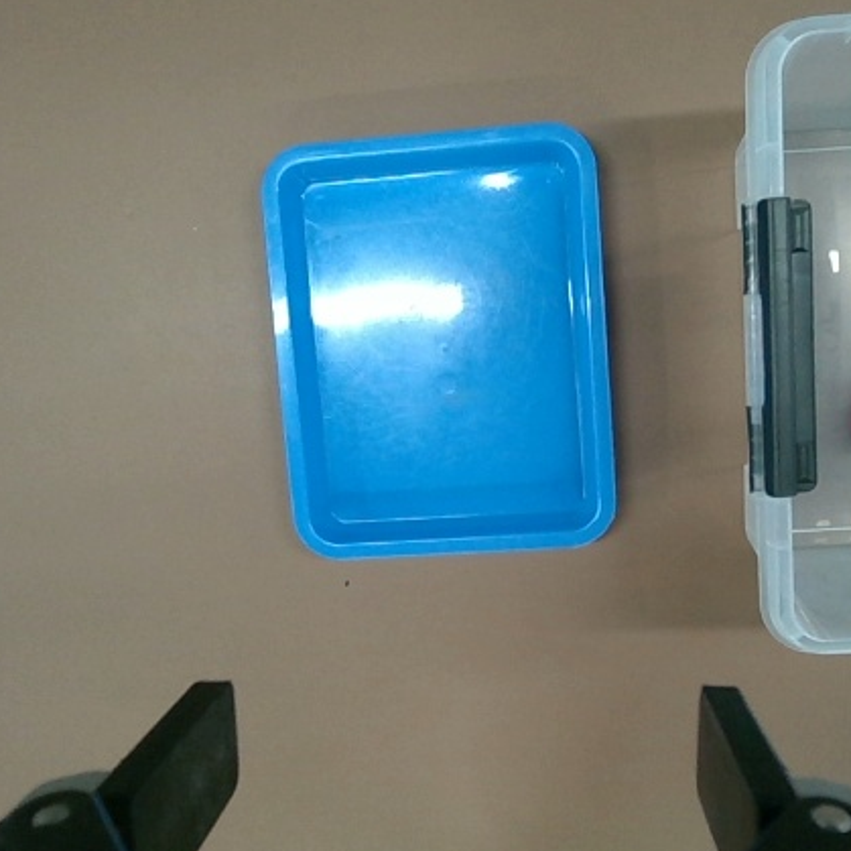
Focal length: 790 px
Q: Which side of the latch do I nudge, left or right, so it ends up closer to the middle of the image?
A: Right.
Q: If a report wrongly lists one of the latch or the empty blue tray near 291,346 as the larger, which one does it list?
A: The latch.
